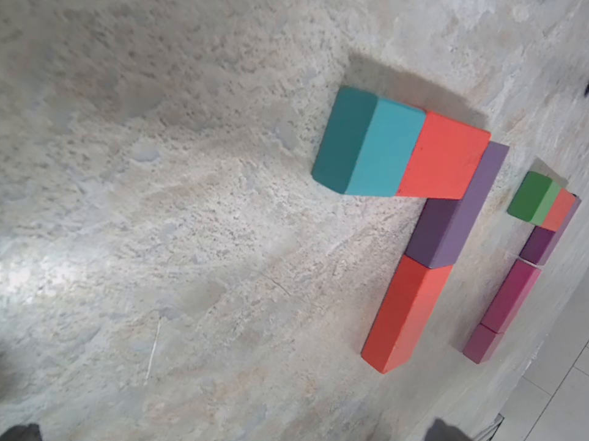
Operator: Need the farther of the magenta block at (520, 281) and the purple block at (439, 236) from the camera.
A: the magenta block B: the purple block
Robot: A
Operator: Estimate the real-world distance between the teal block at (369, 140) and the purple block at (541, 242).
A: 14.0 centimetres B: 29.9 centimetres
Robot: B
